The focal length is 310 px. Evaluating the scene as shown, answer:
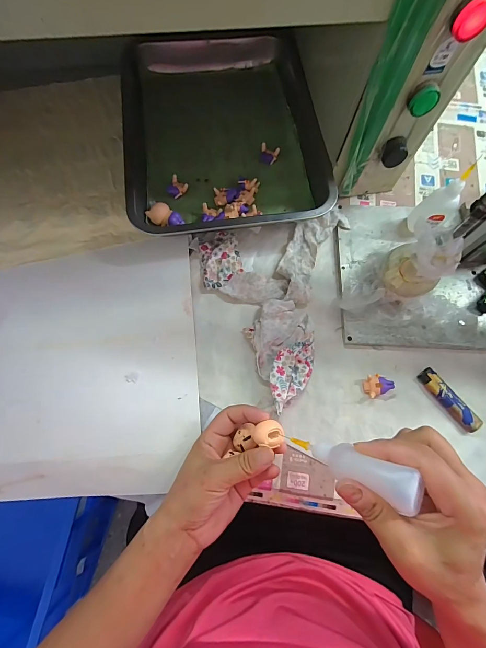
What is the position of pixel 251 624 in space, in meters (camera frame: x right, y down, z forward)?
(0.008, 0.288, 0.293)

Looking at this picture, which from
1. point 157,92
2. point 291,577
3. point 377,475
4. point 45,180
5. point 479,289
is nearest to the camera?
point 377,475

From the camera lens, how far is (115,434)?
34.4 cm

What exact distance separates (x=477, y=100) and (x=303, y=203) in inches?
15.05

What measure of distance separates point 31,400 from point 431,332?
478mm

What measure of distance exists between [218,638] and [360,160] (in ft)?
1.745

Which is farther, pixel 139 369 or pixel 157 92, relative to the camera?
pixel 157 92

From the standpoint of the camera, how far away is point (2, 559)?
712 millimetres

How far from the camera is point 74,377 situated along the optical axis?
14.17 inches

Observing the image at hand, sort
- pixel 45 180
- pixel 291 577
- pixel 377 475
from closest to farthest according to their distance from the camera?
pixel 377 475, pixel 291 577, pixel 45 180

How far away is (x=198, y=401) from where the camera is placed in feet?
1.169

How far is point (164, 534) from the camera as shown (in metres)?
0.267

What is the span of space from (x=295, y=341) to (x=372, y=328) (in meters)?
0.098

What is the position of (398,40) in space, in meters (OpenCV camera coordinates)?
(0.134, -0.243, 0.263)

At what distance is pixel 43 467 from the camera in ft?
1.111

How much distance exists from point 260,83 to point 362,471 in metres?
0.568

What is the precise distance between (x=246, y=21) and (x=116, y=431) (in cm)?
65.7

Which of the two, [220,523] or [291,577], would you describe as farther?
[291,577]

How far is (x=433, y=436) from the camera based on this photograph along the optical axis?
221 mm

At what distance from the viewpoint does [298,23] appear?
1.615 ft

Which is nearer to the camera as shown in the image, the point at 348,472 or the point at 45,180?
the point at 348,472

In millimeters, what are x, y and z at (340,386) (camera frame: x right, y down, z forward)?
(117, 75, 367)

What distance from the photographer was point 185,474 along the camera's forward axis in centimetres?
28.6
